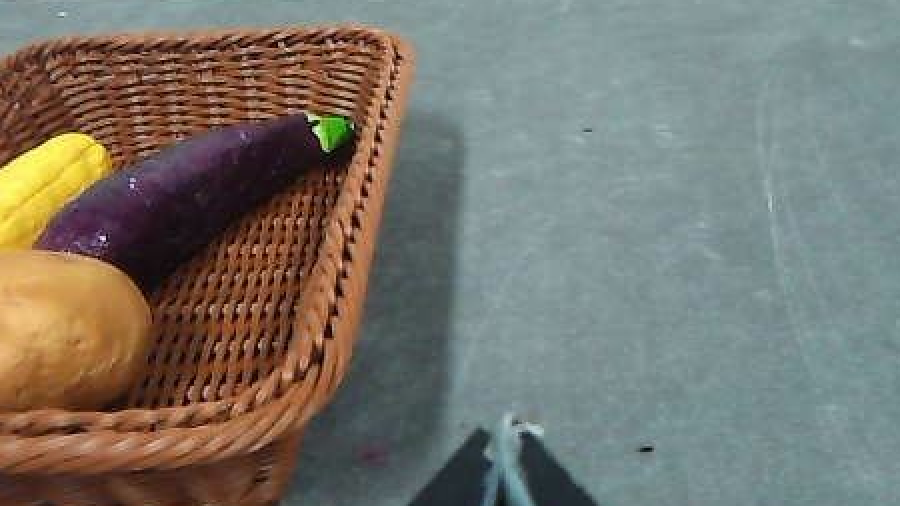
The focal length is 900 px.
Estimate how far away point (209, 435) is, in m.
0.214
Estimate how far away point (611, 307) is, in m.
0.359
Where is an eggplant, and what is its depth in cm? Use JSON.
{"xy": [157, 211], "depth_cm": 33.6}
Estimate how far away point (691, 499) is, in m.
0.276
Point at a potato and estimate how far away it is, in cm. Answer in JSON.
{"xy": [9, 331], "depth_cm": 25.1}
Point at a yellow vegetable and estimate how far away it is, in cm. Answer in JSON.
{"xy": [5, 215], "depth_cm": 32.3}
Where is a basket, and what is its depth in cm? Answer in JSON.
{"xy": [259, 317], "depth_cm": 33.8}
